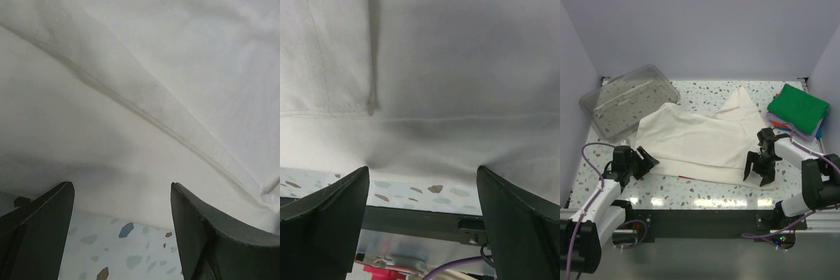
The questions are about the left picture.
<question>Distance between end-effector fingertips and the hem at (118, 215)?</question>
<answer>4.9 centimetres</answer>
